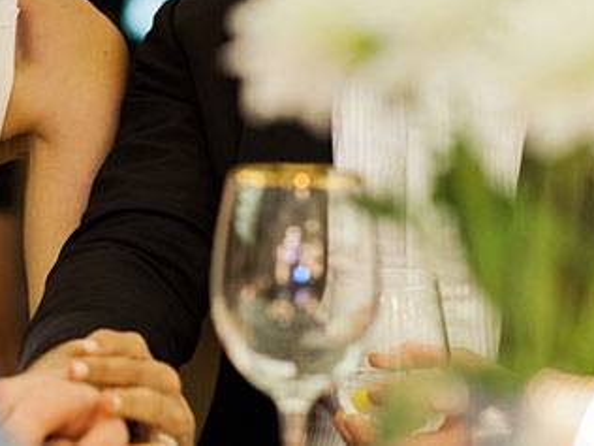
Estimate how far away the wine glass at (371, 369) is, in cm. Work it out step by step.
Edge pixels: (433, 277), (433, 433)
Physical size ≈ 8.6 cm
Size in the image = 433 − 277 = 156 px
Focal length ≈ 4210 px
Depth = focal length × physical size ÷ size in the image = 4210 × 8.6 ÷ 156 = 232.1 cm
